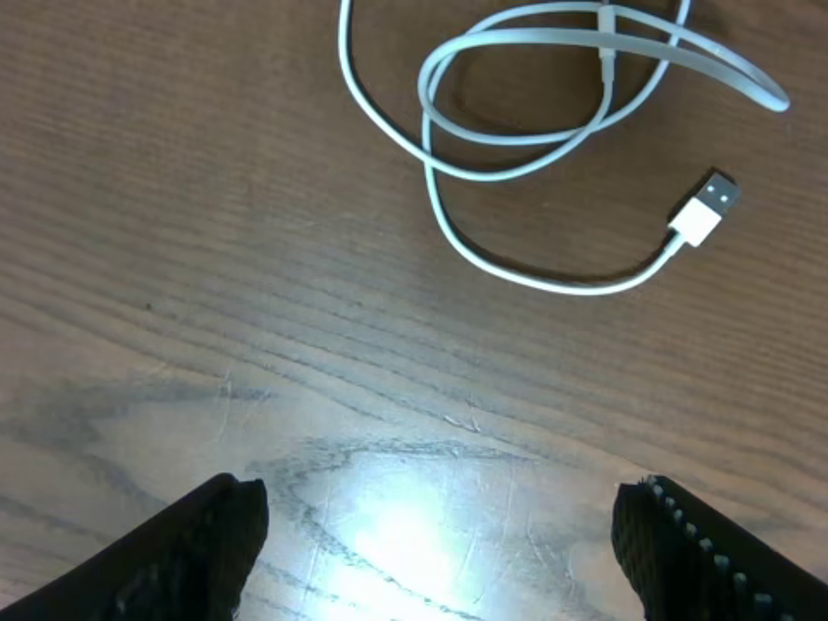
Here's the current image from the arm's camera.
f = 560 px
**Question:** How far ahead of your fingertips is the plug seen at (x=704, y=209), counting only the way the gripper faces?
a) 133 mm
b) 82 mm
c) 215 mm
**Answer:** a)

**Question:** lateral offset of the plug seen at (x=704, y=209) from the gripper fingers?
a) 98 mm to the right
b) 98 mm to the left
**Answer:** a)

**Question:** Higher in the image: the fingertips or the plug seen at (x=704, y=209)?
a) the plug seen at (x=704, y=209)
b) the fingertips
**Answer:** a)

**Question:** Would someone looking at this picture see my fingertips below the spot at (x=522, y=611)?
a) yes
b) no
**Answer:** b)

